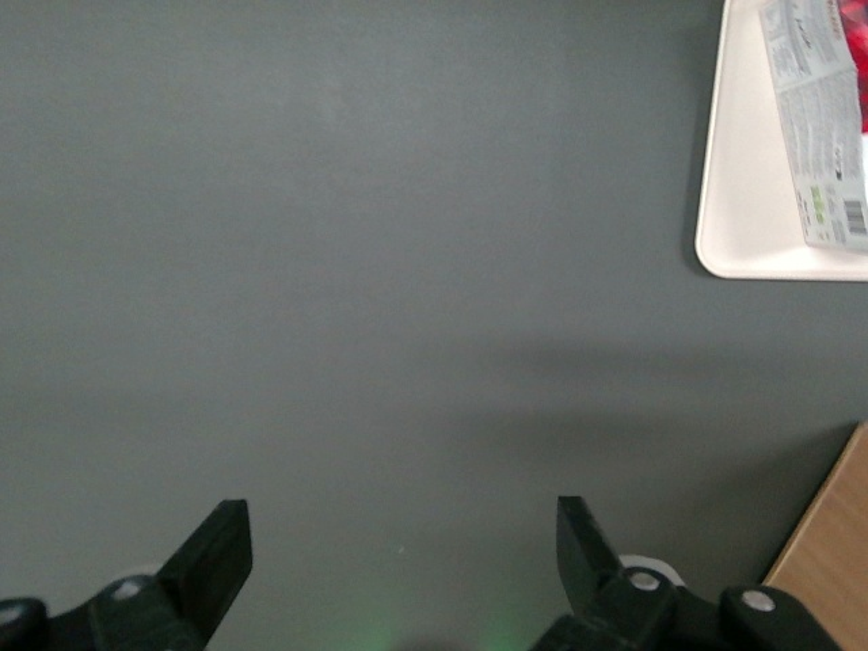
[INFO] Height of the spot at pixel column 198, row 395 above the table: 0 centimeters
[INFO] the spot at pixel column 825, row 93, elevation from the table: 7 centimeters
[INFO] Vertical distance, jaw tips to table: 38 centimeters
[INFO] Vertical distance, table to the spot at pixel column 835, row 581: 8 centimeters
